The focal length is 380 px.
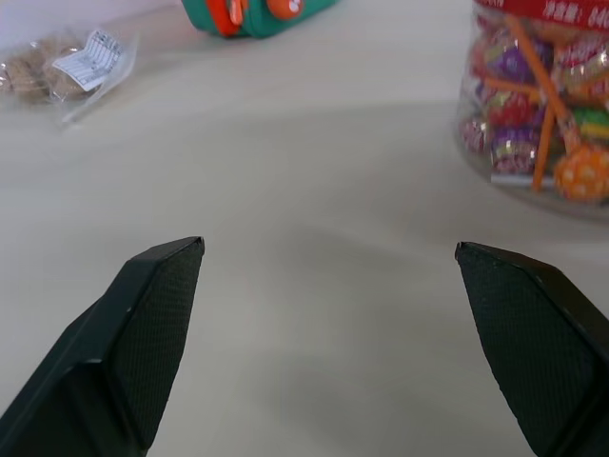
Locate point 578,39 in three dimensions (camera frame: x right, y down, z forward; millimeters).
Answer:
(103, -72, 139)

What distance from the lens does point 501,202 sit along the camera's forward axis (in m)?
0.190

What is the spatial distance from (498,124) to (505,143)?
0.033 ft

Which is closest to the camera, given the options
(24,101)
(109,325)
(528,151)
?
(109,325)

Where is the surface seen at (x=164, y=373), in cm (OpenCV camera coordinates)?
(-2.8, 2.8, 7.4)

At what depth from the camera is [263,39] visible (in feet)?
1.333

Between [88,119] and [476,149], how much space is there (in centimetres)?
30.5

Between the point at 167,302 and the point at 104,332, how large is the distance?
0.017m

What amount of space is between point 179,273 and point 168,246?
0.013 meters

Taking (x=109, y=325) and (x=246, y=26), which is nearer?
(x=109, y=325)

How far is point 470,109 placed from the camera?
197 millimetres

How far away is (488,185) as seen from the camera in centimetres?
20.0

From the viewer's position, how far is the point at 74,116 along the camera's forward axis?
1.062ft

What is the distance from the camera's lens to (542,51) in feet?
0.496

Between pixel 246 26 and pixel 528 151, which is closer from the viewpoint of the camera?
pixel 528 151

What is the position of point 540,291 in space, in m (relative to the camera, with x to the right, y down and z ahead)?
(0.043, 0.011, 0.068)

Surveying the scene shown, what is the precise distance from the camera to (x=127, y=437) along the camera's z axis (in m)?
0.064

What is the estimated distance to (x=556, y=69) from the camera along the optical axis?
15.1 cm

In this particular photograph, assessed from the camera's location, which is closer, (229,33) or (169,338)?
(169,338)

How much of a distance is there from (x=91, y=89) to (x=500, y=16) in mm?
328

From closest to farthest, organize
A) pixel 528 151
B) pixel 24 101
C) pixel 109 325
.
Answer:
pixel 109 325 → pixel 528 151 → pixel 24 101

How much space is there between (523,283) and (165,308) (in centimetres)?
7.1

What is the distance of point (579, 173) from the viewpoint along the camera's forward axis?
163 mm
